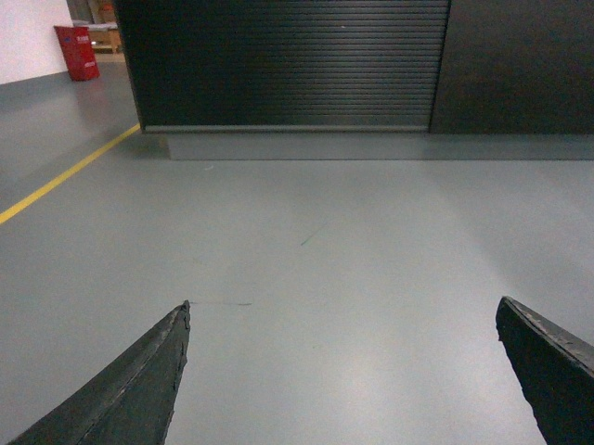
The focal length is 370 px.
Give the depth of the surface at column 415, row 131 relative to the camera. (in centimeters)
Answer:
167.8
Say how far the surface at column 126, row 371 is from the surface at column 143, row 389. (in centimeters)
Answer:
0.5
am i right that the surface at column 289, row 71 is further from camera than the surface at column 126, row 371
Answer yes or no.
Answer:
yes
Given the surface at column 135, row 417 and the surface at column 369, row 100, return the one closer to the camera.
Answer:
surface at column 135, row 417
Can you measure the surface at column 289, row 71 to the surface at column 369, row 100? (in centimeters)
Answer:
36.8
What depth does the camera see the surface at column 143, row 389 at? (in centimeters)
Answer:
7.6
Depth to the surface at column 544, row 414, please. (in centimeters)
Answer:
7.9
The surface at column 544, row 414 from the surface at column 415, row 131, distance? (in centimeters)
Answer:
173.0
